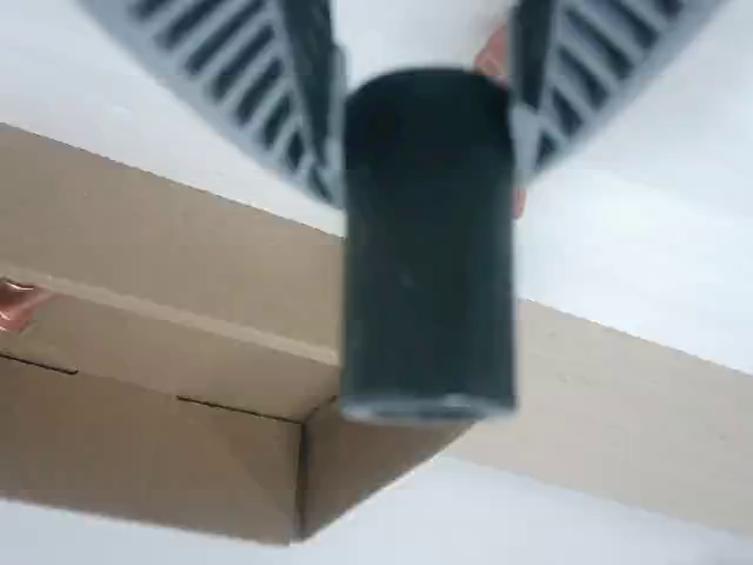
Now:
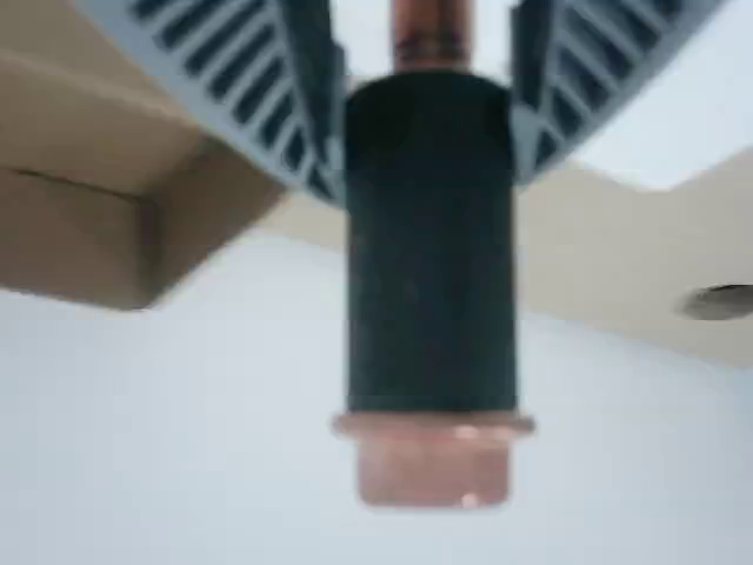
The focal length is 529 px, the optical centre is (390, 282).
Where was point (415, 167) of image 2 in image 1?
moved
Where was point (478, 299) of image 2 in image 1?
on the gripper
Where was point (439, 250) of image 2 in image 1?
moved
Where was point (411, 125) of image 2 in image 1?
moved
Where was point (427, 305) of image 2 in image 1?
moved
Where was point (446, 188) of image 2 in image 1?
moved
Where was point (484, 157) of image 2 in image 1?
on the gripper
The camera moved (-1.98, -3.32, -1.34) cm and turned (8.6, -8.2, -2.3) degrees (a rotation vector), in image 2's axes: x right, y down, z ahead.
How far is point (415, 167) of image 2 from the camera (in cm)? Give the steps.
Match in image 1: it moved, so can't triangulate
Estimated depth ≈ 9.8 cm
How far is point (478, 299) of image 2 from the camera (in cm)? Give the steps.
Match in image 1: it moves with the camera, so can't triangulate
Estimated depth ≈ 9.9 cm
